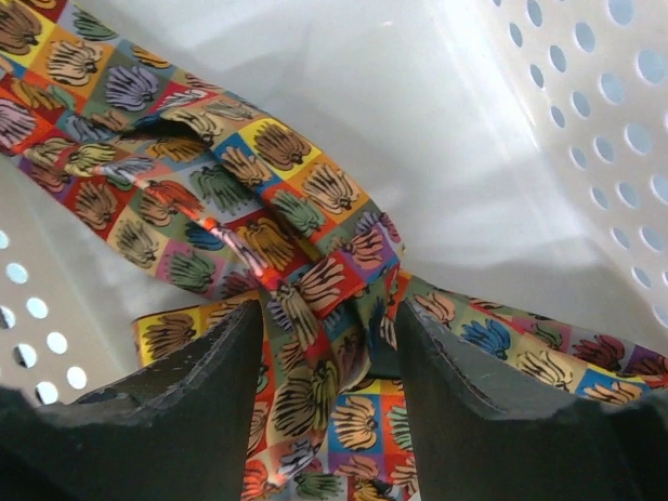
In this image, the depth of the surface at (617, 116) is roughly 12.4 cm.
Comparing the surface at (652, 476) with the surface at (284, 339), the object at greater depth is the surface at (284, 339).
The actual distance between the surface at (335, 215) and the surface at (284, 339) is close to 4.4 cm.
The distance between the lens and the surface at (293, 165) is 15.6 cm.
